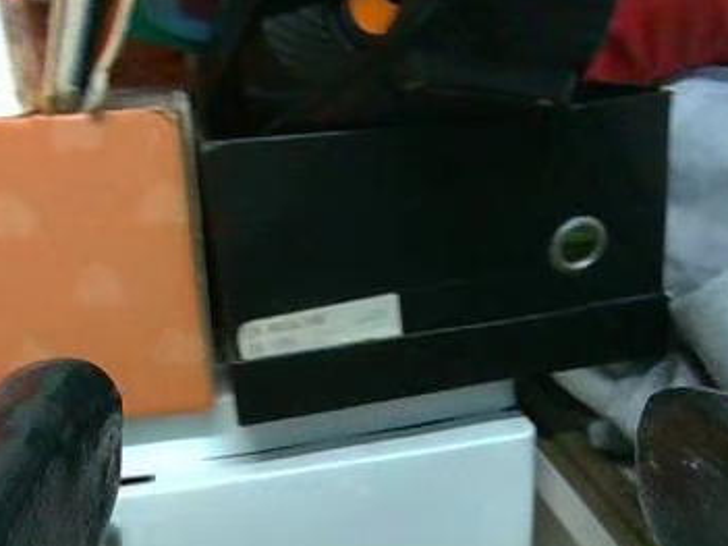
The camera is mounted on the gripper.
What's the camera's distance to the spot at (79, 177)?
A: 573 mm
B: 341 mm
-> B
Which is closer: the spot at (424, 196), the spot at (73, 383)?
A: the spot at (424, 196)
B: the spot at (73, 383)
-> B
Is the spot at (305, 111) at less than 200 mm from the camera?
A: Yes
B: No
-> B
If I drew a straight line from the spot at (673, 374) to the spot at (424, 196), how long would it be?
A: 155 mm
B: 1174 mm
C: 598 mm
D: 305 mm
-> A
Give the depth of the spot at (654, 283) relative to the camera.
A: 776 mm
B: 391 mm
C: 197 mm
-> B
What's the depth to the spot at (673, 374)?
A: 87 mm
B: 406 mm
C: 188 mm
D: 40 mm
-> B
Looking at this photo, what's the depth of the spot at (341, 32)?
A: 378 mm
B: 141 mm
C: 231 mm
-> A
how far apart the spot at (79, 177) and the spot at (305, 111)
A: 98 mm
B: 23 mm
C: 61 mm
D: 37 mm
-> A
